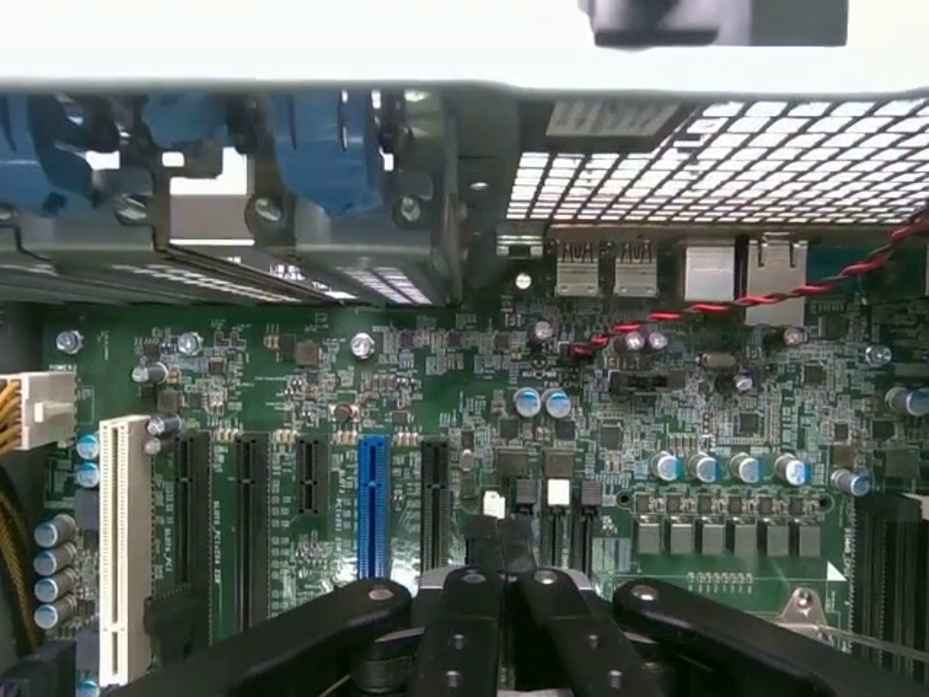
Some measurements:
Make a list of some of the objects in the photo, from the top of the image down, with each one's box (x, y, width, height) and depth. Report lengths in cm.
- cylindrical capacitor: [131, 362, 37, 23]; 18.5 cm
- cylindrical capacitor: [885, 386, 44, 32]; 18.3 cm
- cylindrical capacitor: [514, 388, 27, 30]; 18.4 cm
- cylindrical capacitor: [541, 388, 31, 32]; 18.3 cm
- cylindrical capacitor: [147, 414, 36, 23]; 18.3 cm
- white expansion slot: [99, 415, 53, 270]; 18.2 cm
- black expansion slot: [235, 433, 35, 197]; 18.6 cm
- cylindrical capacitor: [75, 433, 25, 27]; 18.7 cm
- blue expansion slot: [357, 434, 33, 144]; 18.7 cm
- black expansion slot: [421, 437, 30, 134]; 18.6 cm
- cylindrical capacitor: [649, 452, 33, 30]; 18.3 cm
- cylindrical capacitor: [687, 452, 30, 32]; 18.3 cm
- cylindrical capacitor: [774, 453, 35, 33]; 18.2 cm
- cylindrical capacitor: [729, 453, 32, 31]; 18.2 cm
- cylindrical capacitor: [74, 460, 26, 28]; 18.7 cm
- cylindrical capacitor: [830, 469, 42, 28]; 18.2 cm
- cylindrical capacitor: [33, 514, 44, 35]; 19.1 cm
- cylindrical capacitor: [33, 543, 44, 33]; 18.9 cm
- cylindrical capacitor: [33, 568, 47, 35]; 18.9 cm
- cylindrical capacitor: [33, 594, 44, 36]; 18.9 cm

